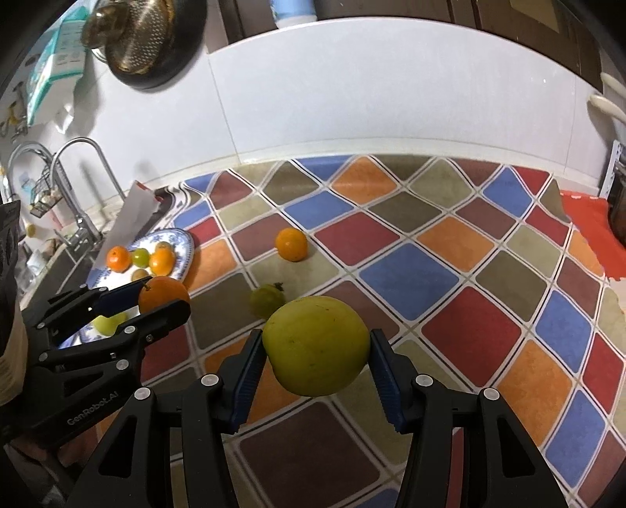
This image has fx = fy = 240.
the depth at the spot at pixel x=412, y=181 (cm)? The spot at pixel x=412, y=181 appears at a camera distance of 29.4 centimeters.
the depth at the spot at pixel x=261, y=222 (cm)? The spot at pixel x=261, y=222 appears at a camera distance of 29.8 centimeters.
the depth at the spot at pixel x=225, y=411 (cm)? The spot at pixel x=225, y=411 appears at a camera distance of 6.2 centimeters.
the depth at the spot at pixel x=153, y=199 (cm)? The spot at pixel x=153, y=199 appears at a camera distance of 39.5 centimeters.
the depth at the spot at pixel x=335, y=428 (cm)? The spot at pixel x=335, y=428 appears at a camera distance of 12.8 centimeters.
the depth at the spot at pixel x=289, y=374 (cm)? The spot at pixel x=289, y=374 appears at a camera distance of 9.3 centimeters.
